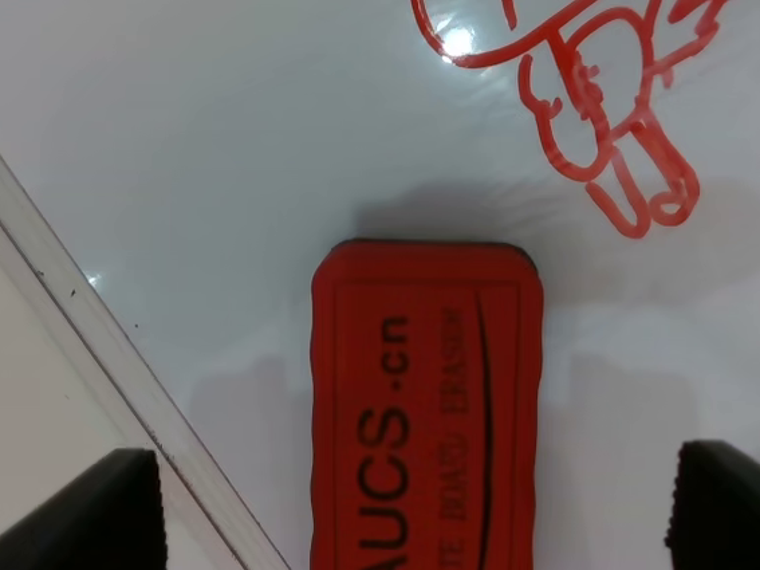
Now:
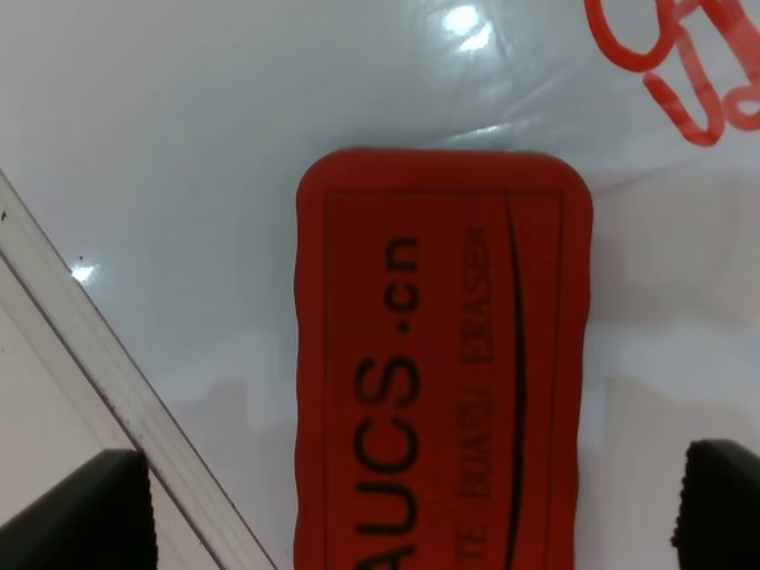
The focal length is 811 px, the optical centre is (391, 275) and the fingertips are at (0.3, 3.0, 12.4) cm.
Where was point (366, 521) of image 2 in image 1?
[368, 538]
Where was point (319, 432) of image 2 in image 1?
[330, 468]
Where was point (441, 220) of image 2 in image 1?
[425, 303]
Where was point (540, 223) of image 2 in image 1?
[502, 306]
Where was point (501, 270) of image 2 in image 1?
[472, 342]
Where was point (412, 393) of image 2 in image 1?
[403, 437]
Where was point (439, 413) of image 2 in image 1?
[425, 452]
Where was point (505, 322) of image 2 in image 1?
[476, 382]
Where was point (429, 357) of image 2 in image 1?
[417, 409]
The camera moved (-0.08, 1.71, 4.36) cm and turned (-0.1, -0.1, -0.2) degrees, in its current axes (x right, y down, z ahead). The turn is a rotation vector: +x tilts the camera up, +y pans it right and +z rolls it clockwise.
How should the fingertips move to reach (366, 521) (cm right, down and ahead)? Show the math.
Same point in image 1: (368, 538)
Lens distortion: small
Corrected for the turn = (368, 538) rotated by (0.1, 0.1, 0.2) degrees = (369, 536)
Disparity in y = 536 - 521 = 15 px
Pixels from centre = 536 - 275 = 261 px
Depth = (focal length * move down - pixels from centre * move ahead) / disparity = (811 * 1.71 - 261 * 4.36) / 15 = (1386.81 - 1137.96) / 15 = 248.85 / 15 = 16.6 cm
Right of the camera = (x - centre x) * depth / focal length = (366 - 391) * 16.6 / 811 = -0.5 cm
Down from the camera = (y - centre y) * depth / focal length = (521 - 275) * 16.6 / 811 = 5.0 cm
From the fingertips = (right, down, depth) - fingertips = (-0.5, 5.0, 16.6) - (0.3, 3.0, 12.4) = (-0.8, 2.0, 4.2) cm
Between the fingers? no
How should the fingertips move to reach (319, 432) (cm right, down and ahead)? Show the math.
Same point in image 1: (330, 468)
Lens distortion: small
Corrected for the turn = (330, 468) rotated by (0.1, 0.1, 0.2) degrees = (331, 466)
Disparity in y = 466 - 432 = 34 px
Pixels from centre = 466 - 275 = 191 px
Depth = (focal length * move down - pixels from centre * move ahead) / disparity = (811 * 1.71 - 191 * 4.36) / 34 = (1386.81 - 832.76) / 34 = 554.05 / 34 = 16.3 cm
Right of the camera = (x - centre x) * depth / focal length = (319 - 391) * 16.3 / 811 = -1.4 cm
Down from the camera = (y - centre y) * depth / focal length = (432 - 275) * 16.3 / 811 = 3.2 cm
From the fingertips = (right, down, depth) - fingertips = (-1.4, 3.2, 16.3) - (0.3, 3.0, 12.4) = (-1.7, 0.2, 3.9) cm
Between the fingers? no
